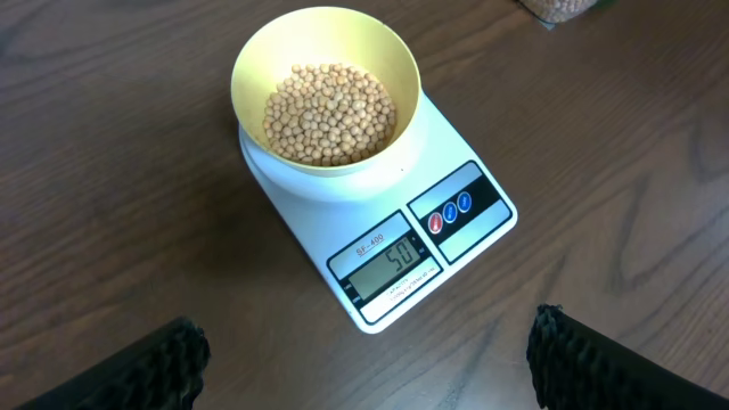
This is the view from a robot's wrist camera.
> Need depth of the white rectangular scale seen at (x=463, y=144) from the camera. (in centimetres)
29.6cm.
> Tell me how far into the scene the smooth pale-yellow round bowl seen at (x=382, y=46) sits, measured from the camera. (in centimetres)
25.7cm.
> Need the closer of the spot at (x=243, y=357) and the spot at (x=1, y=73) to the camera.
The spot at (x=243, y=357).
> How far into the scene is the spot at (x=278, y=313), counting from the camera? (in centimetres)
26.5cm.
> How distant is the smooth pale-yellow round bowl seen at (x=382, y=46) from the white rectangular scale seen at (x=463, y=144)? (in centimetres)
9.9cm.
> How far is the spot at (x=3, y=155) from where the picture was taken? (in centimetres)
28.7cm.
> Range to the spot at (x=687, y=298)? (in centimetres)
29.1cm.
